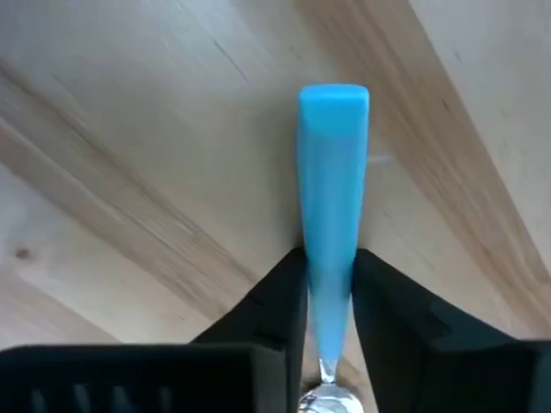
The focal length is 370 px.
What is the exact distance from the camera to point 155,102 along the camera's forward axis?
0.085m

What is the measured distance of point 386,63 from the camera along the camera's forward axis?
0.252 ft

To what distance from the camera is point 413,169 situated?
0.292 ft

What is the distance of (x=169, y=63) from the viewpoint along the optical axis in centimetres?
8.0

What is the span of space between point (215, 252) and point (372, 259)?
0.044 m

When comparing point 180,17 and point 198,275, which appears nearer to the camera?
point 180,17

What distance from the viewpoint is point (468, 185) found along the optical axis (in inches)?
3.55

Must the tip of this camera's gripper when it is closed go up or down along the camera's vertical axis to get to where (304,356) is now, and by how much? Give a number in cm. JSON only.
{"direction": "down", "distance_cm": 3.3}

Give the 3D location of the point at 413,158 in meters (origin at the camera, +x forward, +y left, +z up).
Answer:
(0.087, -0.033, 0.011)

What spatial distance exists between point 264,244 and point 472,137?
5.9 cm

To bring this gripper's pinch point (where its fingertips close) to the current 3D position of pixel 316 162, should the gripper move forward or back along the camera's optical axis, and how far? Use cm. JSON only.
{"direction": "back", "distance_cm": 2.6}

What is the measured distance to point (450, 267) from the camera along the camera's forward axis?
104 millimetres

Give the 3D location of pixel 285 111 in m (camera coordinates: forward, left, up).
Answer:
(0.084, -0.002, 0.021)

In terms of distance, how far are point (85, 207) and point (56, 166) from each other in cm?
1.2

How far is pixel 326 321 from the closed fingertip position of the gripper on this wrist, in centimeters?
1.6

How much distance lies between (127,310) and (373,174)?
8.7 centimetres

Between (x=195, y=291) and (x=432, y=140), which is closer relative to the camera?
(x=432, y=140)

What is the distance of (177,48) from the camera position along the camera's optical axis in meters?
0.079

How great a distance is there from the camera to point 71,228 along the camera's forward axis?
4.16 inches

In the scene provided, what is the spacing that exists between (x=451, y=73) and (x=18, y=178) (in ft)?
0.349

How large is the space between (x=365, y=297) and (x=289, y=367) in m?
0.033

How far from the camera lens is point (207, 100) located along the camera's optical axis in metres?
0.084

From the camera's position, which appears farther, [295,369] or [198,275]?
[198,275]

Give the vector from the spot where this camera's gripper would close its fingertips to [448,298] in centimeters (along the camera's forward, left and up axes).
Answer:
(0.2, -3.5, -1.0)

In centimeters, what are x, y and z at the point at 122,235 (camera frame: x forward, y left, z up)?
(10.6, 4.2, -0.8)
